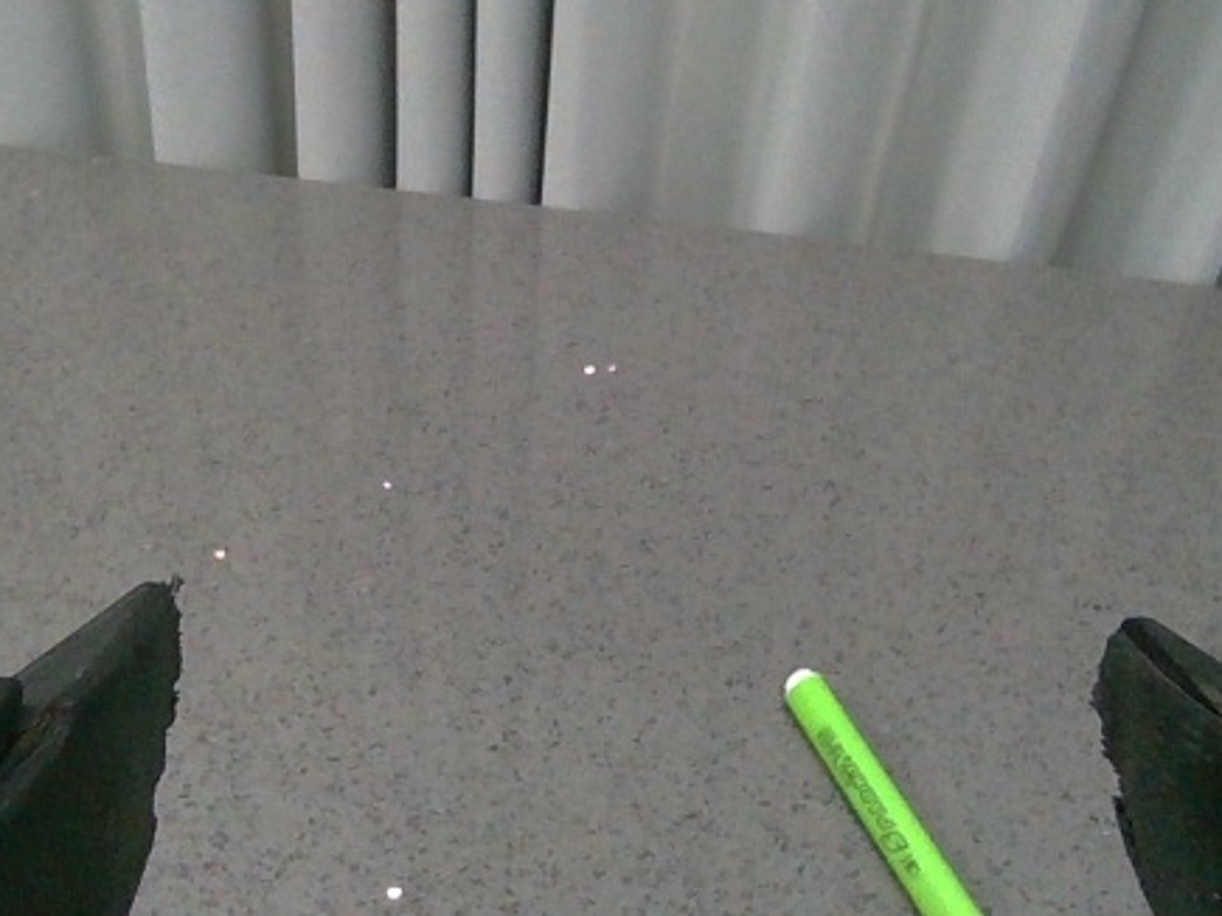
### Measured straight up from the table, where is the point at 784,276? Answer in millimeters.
Its height is 0 millimetres.

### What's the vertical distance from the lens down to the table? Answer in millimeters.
The camera is at 292 millimetres.

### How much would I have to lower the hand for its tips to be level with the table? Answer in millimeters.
I'd estimate 220 millimetres.

